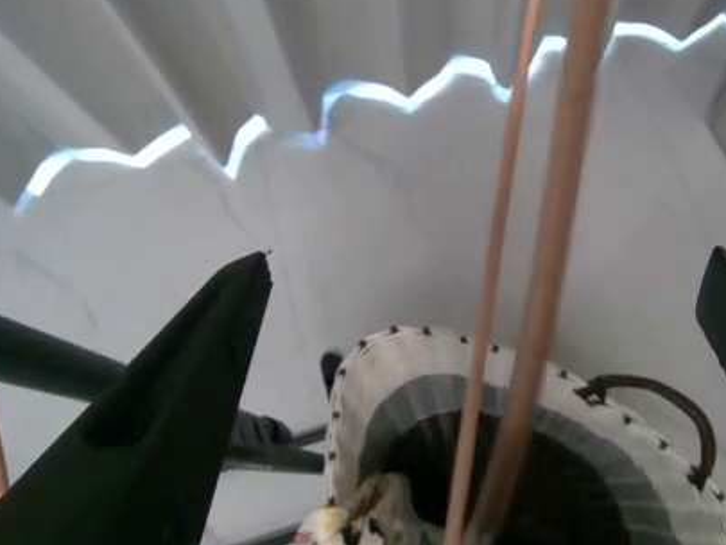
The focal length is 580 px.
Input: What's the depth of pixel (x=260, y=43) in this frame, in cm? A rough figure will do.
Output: About 98 cm.
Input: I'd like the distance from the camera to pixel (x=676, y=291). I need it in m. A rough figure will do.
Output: About 1.01 m.
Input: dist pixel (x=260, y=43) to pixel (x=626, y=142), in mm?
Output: About 722 mm.
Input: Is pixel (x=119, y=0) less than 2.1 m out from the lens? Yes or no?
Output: Yes.
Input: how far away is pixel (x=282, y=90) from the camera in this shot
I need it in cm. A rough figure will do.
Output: About 109 cm.
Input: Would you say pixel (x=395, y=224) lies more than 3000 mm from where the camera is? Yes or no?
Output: No.
